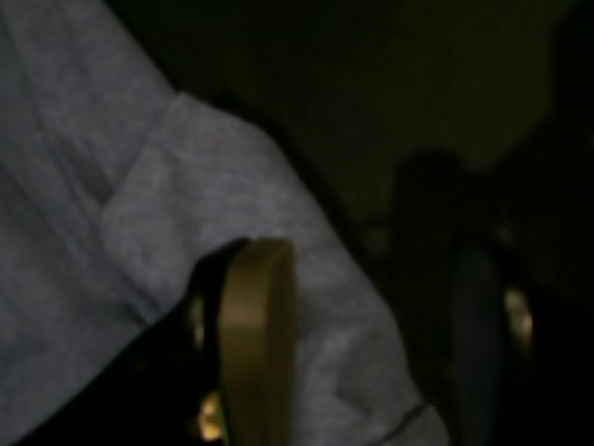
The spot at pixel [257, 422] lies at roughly 84 millimetres from the camera.
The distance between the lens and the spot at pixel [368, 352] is 189 millimetres.
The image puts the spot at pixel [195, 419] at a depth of 80 millimetres.
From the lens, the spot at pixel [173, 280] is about 199 millimetres away.
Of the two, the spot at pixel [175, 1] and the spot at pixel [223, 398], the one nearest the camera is the spot at pixel [223, 398].
